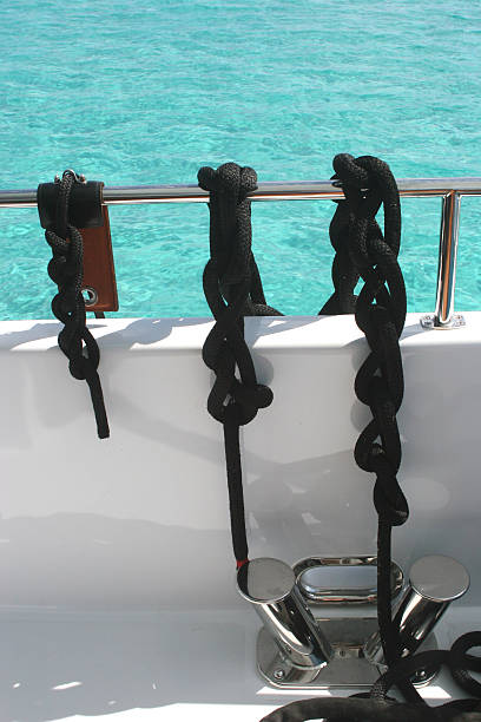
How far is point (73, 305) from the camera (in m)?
0.891
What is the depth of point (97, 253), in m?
0.998
